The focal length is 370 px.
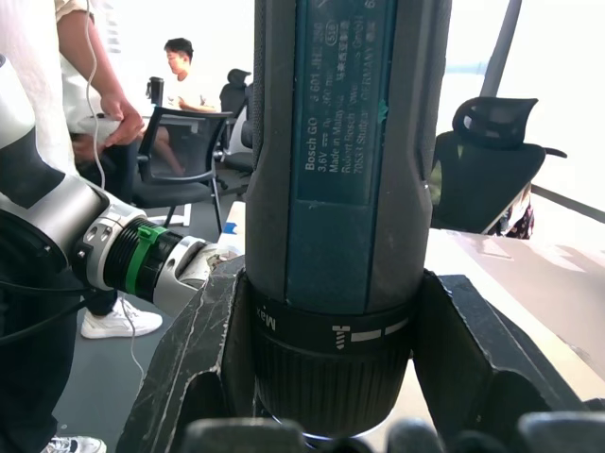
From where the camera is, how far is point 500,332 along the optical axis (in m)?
0.064

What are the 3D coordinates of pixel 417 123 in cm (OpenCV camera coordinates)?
(2.0, -1.8, 6.4)

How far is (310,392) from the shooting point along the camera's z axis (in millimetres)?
78

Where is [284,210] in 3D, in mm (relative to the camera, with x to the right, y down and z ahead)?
(-4, -2, 68)

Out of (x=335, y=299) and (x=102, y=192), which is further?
(x=102, y=192)

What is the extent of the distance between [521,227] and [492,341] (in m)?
1.434

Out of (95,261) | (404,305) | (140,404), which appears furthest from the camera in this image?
(95,261)

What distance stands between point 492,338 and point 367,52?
5.2cm

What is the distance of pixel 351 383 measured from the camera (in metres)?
0.077

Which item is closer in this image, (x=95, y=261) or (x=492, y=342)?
(x=492, y=342)

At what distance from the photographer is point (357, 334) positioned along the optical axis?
73 millimetres

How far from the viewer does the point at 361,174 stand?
6.4 centimetres

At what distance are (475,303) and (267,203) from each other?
43 millimetres

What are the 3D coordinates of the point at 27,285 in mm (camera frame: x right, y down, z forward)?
(-188, 42, 247)

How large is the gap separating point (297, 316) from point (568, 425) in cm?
4.4

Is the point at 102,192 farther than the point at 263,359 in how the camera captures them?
Yes

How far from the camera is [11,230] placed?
230 mm

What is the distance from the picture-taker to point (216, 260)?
26.1 centimetres

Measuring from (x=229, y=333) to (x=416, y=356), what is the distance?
0.046m

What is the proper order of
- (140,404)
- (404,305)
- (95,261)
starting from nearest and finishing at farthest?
(140,404) < (404,305) < (95,261)

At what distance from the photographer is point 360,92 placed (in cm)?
6.1

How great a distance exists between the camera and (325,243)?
68 millimetres

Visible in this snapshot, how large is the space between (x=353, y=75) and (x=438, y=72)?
0.053 ft
